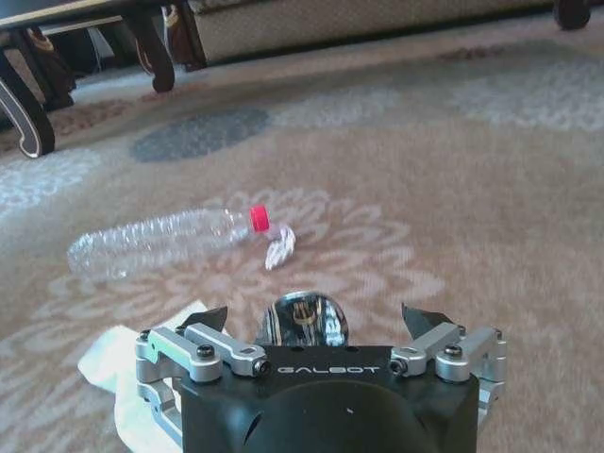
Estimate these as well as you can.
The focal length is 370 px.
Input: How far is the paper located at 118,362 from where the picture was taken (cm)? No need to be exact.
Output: 31 centimetres
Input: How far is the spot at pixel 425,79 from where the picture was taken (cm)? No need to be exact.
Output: 98 centimetres
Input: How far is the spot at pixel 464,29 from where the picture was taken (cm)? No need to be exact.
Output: 157 centimetres
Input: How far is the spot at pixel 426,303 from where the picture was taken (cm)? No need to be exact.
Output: 33 centimetres
